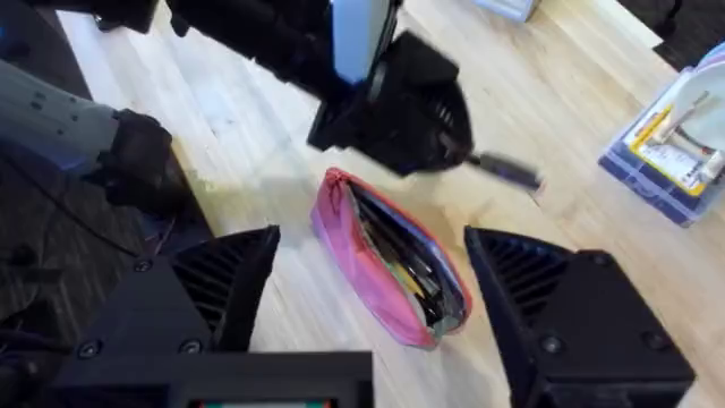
From the image, estimate how long the pink fabric pouch really is. Give it in millimetres. No need to be exact. Use a full sentence.
Answer:
Tip to tip, the pink fabric pouch measures about 220 mm.
Quick one: is the pink fabric pouch under 220 mm wide?
Answer:
yes
Tell me the distance between the camera and the pink fabric pouch. Give it in millimetres. No need to be exact. Use a full sentence.
Answer:
The range from the camera to the pink fabric pouch is 408 mm.
